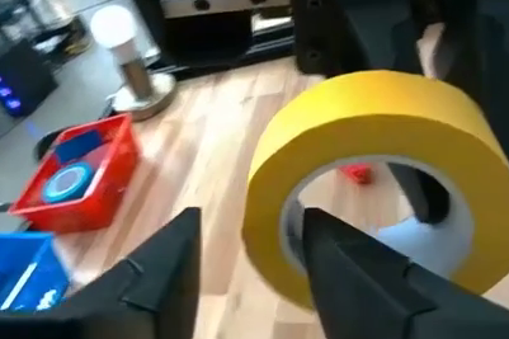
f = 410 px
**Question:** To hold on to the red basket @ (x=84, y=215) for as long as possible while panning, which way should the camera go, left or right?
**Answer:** left

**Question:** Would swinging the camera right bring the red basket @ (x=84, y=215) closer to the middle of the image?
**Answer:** no

